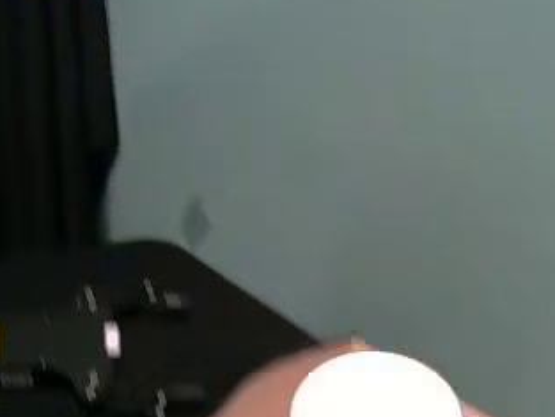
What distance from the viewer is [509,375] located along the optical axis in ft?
1.845

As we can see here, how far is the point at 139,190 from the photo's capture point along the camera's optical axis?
3.485ft

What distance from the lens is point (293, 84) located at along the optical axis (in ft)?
2.455

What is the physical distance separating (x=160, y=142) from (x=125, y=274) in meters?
0.208

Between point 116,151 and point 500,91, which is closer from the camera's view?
point 500,91

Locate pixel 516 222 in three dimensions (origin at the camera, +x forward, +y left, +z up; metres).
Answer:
(0.546, -0.191, -0.011)

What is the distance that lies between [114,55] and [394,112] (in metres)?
0.566

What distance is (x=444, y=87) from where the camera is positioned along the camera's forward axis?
0.591 meters

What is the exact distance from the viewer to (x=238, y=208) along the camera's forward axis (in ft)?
2.826

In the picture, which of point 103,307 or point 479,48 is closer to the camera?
point 103,307

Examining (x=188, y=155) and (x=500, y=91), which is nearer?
(x=500, y=91)

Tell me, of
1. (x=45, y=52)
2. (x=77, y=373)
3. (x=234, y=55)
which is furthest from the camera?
(x=45, y=52)

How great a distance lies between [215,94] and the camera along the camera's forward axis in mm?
869

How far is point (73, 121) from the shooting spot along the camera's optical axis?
1.058m

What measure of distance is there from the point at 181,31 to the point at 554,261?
0.574 meters

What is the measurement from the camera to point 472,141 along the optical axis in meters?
0.573

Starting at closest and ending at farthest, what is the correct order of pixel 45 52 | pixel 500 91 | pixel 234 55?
1. pixel 500 91
2. pixel 234 55
3. pixel 45 52

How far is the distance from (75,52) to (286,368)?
2.453 feet

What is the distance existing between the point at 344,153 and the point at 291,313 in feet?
0.684

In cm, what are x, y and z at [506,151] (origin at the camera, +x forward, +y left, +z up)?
(54.8, -18.1, 4.5)

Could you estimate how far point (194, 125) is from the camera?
919 millimetres

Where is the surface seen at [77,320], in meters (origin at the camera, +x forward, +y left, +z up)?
(0.450, 0.127, -0.072)

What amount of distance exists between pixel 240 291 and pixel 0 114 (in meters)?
0.471
